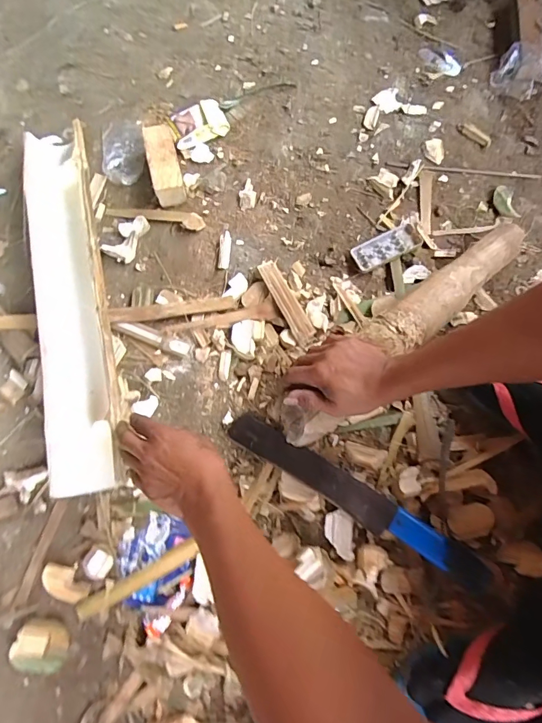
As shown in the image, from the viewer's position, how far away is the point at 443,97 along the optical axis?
0.751 m

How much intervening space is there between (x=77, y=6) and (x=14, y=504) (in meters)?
0.914

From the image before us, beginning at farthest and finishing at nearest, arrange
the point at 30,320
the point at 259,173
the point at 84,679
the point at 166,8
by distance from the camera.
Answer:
the point at 166,8 > the point at 259,173 > the point at 30,320 > the point at 84,679

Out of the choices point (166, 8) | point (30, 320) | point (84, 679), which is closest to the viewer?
point (84, 679)

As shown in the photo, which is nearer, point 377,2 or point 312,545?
point 312,545

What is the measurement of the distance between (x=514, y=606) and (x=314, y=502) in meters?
0.253

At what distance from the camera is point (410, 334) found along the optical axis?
0.528 meters

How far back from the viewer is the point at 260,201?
27.21 inches

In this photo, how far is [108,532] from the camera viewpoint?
1.780 ft

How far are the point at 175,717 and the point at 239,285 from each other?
0.557 meters

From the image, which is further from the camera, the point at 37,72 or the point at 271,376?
the point at 37,72

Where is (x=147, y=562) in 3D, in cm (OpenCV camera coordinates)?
(-16.1, 26.3, 53.0)

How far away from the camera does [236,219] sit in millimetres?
678

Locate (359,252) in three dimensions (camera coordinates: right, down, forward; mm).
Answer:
(140, -174, 645)

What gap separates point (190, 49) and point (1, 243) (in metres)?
0.515

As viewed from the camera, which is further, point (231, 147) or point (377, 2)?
point (377, 2)

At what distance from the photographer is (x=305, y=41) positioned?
766 millimetres

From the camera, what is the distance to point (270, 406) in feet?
1.916

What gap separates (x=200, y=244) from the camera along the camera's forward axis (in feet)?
2.166

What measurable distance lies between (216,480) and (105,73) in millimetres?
803

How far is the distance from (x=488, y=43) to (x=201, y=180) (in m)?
0.641

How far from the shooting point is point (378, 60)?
0.762 metres

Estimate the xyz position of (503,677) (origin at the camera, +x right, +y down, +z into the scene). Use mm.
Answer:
(234, 319, 408)
